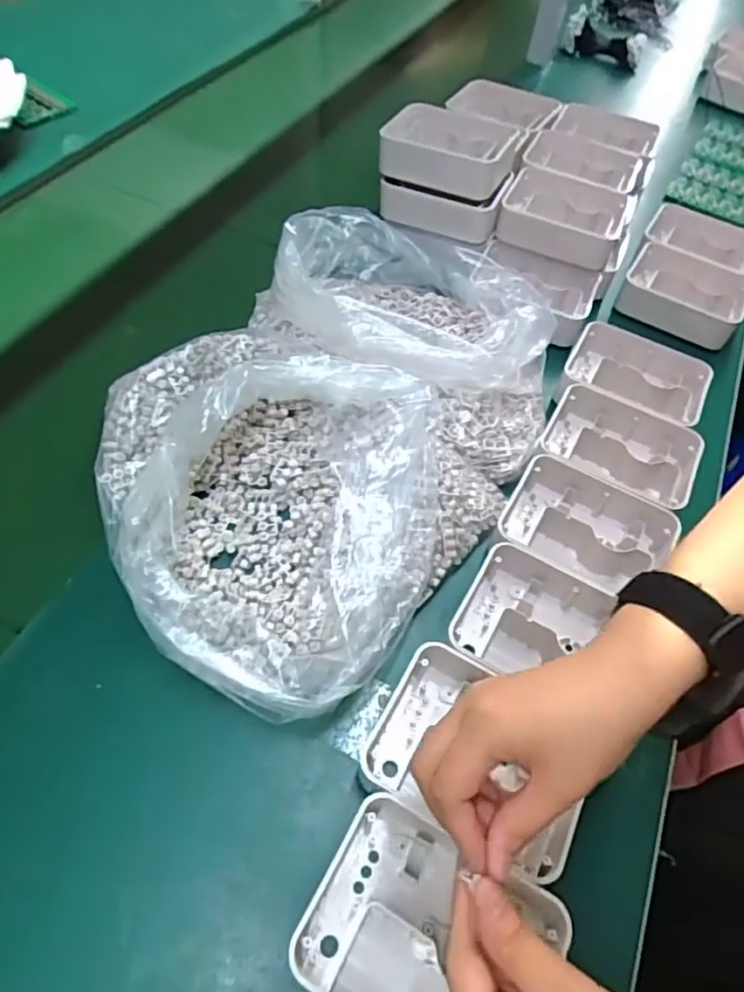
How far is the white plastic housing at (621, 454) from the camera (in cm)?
55.1
